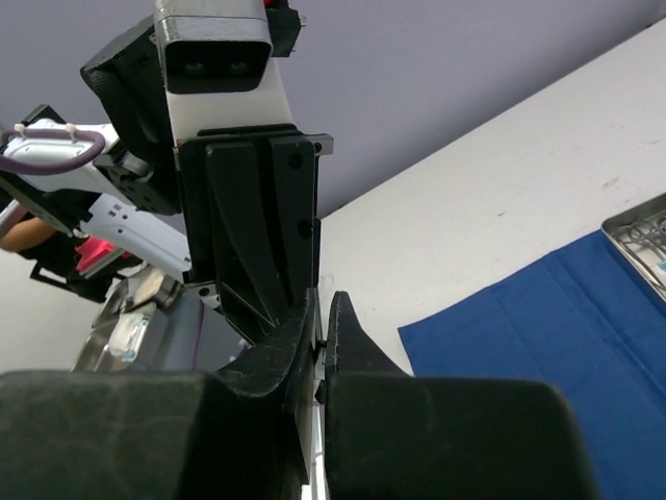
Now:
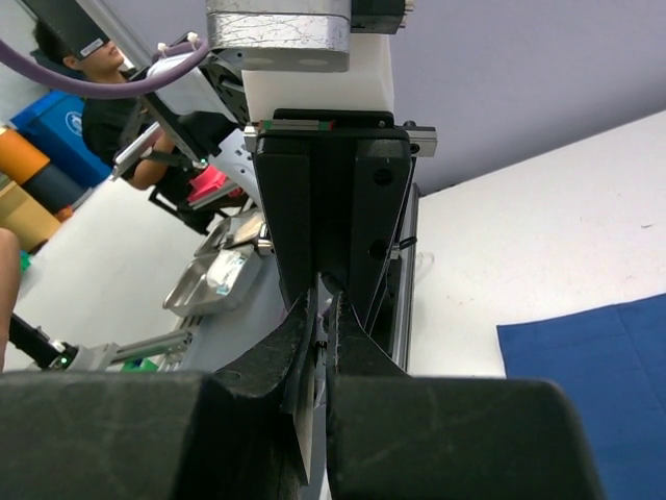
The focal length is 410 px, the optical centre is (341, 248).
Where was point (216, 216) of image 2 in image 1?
[114, 280]
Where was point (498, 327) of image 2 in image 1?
[399, 329]
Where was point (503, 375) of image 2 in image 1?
[411, 373]
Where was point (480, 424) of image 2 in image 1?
on the gripper
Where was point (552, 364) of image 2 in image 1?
[448, 351]
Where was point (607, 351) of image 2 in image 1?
[489, 328]
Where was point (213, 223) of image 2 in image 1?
[111, 288]
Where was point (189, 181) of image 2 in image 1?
[75, 249]
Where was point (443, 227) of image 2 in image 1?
[338, 248]
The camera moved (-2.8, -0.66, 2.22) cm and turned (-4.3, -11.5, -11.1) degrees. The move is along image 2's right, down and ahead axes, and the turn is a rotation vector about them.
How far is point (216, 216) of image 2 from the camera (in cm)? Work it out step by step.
In image 1: (114, 280)
Lens distortion: small
Without the rotation = (114, 280) rotated by (4.3, 11.5, 11.1) degrees = (213, 215)
Shift in x = 213 - 216 = -3 px, too small to triangulate
Estimated depth ~ 156.9 cm
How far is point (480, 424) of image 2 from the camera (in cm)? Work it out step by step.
In image 1: it moves with the camera, so can't triangulate
Estimated depth ~ 3.1 cm
